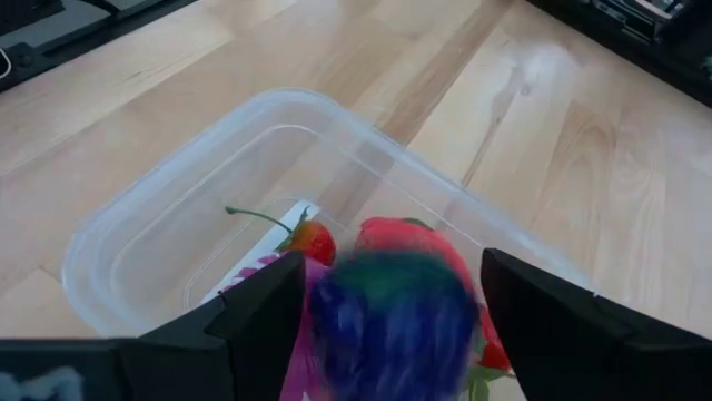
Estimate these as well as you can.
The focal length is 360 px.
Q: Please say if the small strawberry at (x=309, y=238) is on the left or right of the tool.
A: left
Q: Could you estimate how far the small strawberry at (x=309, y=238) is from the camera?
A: 15.7cm
